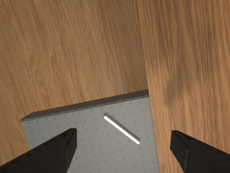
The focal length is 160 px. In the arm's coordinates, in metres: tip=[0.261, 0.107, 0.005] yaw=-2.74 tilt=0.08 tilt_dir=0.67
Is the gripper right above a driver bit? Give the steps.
Driver bit: pixel (121, 129)
Going straight down, the gripper lands at: (124, 116)
Gap right in the image ≈ -0.002 m
Gap up in the image ≈ -0.013 m
Image right, in the arm's axes = (cos(yaw), sin(yaw)) = (cos(-2.74), sin(-2.74)) = (-0.920, -0.391)
Image up, in the arm's axes = (-sin(yaw), cos(yaw)) = (0.391, -0.920)
Move = gap right * image right + gap up * image up = -0.002 * (-0.920, -0.391) + (-0.013) * (0.391, -0.920) = (-0.003, 0.013) m
Target = tip + move = (0.261, 0.107) + (-0.003, 0.013) = (0.258, 0.120) m
Length of the move = sqrt((-0.003)^2 + 0.013^2) = 0.013 m
Lined up (within 0.02 m)? 0.013 < 0.02, so yes
